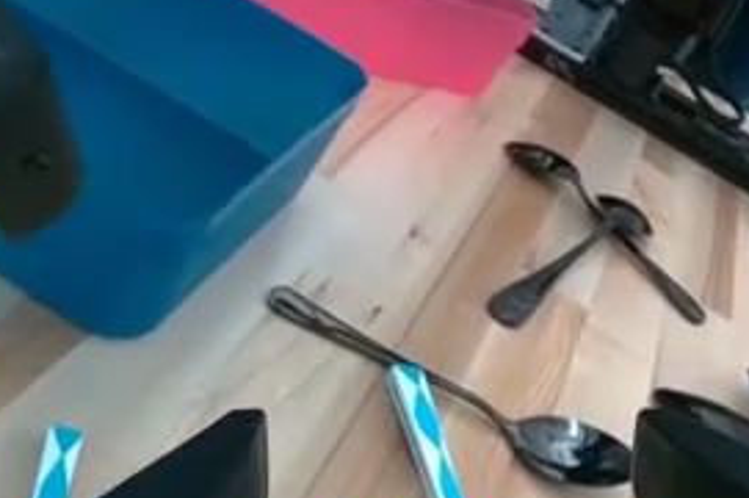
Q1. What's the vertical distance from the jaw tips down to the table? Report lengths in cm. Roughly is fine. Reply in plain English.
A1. To bring its tips level with the table, the hand must descend 18 cm.

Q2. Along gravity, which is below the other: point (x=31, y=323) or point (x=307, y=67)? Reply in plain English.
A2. The one that's lower is point (x=31, y=323).

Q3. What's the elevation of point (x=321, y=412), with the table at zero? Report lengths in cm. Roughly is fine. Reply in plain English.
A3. Relative to the table, the height of point (x=321, y=412) is 0 cm.

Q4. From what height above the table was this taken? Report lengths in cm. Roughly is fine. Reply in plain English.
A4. The lens's height over the table is 25 cm.

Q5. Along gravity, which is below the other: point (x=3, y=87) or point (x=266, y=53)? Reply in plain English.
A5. Of point (x=3, y=87) and point (x=266, y=53), point (x=266, y=53) is lower.

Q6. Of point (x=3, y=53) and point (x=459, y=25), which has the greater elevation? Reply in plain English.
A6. The one that's higher is point (x=3, y=53).

